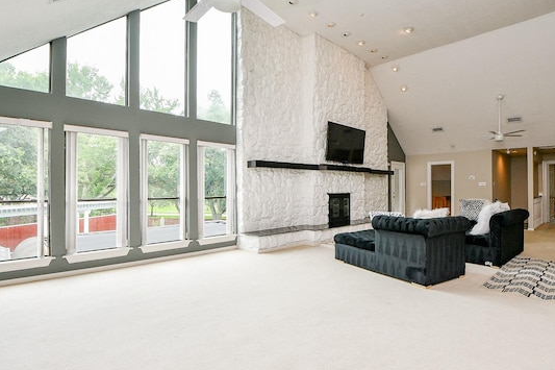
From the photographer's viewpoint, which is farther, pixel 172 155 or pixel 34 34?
pixel 172 155

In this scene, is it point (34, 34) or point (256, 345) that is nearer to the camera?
point (256, 345)

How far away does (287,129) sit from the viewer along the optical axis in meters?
6.78

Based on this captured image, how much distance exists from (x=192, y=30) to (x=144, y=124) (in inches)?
80.9

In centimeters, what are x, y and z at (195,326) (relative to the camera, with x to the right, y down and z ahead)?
(-70, 121, 276)

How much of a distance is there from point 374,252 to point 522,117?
6439mm

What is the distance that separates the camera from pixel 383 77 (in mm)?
8558

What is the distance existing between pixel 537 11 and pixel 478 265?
4672 mm

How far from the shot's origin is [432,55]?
23.7 feet

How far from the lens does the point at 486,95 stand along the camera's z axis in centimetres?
746

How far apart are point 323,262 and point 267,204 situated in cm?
189

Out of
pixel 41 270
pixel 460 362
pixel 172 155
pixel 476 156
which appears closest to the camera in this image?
pixel 460 362

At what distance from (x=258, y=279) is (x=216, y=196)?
2.35 meters

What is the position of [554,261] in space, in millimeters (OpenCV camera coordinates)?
(4382, 1201, 4697)

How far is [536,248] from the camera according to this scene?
5746mm

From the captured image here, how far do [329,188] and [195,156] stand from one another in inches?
122

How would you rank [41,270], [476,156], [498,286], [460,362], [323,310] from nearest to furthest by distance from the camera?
1. [460,362]
2. [323,310]
3. [498,286]
4. [41,270]
5. [476,156]

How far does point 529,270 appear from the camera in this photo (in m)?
4.16

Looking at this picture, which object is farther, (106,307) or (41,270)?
(41,270)

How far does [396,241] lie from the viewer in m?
3.94

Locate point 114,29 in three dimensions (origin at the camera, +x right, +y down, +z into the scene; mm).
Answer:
(-2530, -2420, 5128)

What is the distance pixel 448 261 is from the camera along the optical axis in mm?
3834

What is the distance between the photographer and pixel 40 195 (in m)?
4.35
